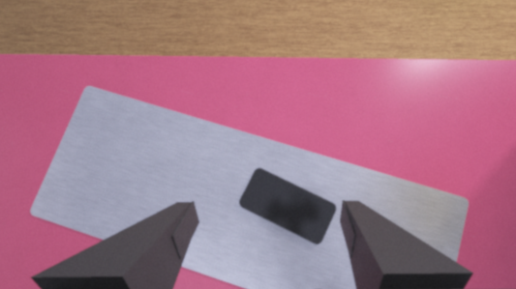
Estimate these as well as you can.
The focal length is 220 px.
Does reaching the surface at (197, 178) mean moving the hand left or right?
left

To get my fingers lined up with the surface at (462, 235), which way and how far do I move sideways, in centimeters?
I'd say 27.6 cm to the right.

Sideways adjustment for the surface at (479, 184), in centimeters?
Should be 31.1 cm to the right.

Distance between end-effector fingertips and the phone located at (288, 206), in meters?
0.243 m away.

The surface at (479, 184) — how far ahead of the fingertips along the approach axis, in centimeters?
Roughly 21.1 cm.

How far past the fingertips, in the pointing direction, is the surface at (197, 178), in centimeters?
I'd say 22.8 cm.

